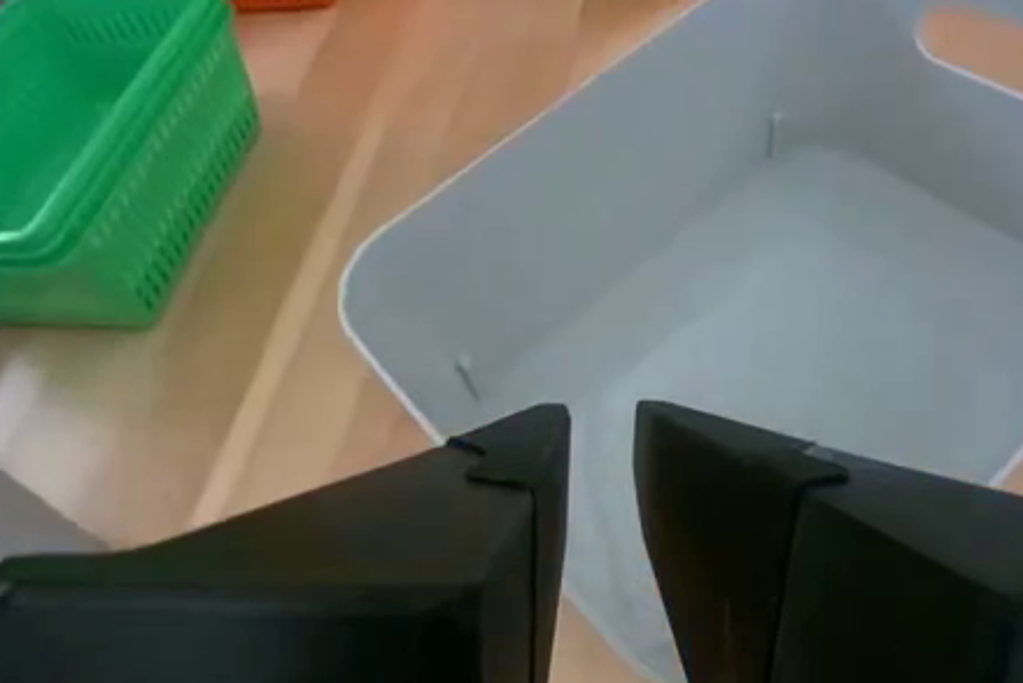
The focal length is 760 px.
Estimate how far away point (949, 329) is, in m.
0.240
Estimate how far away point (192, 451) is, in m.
0.271
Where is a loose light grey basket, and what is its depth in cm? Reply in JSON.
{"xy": [802, 287], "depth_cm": 26.0}
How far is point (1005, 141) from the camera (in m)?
0.238
